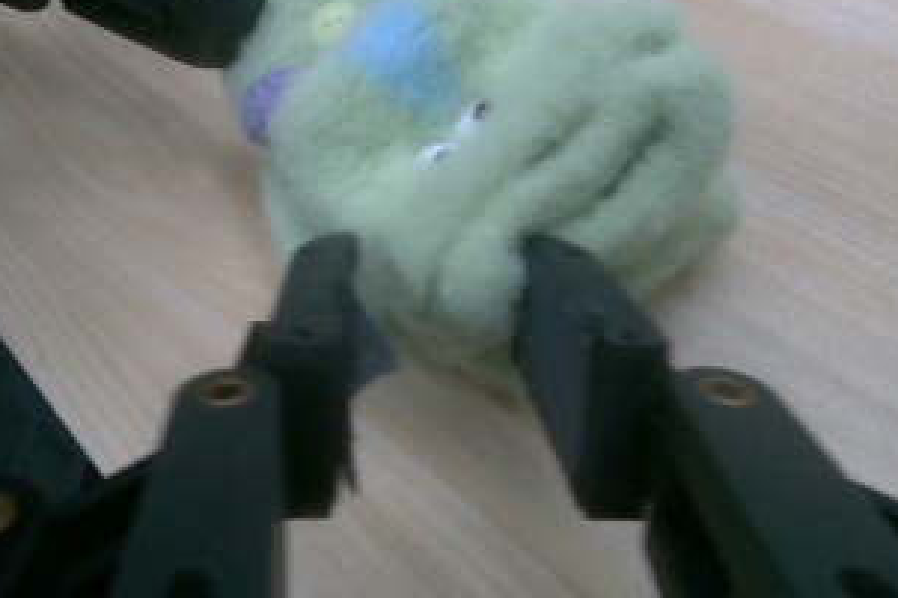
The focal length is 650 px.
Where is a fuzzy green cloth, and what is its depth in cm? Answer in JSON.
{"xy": [477, 111], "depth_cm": 12.1}
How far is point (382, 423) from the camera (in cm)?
14.2
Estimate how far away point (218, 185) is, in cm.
18.4
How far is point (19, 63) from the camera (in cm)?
23.0
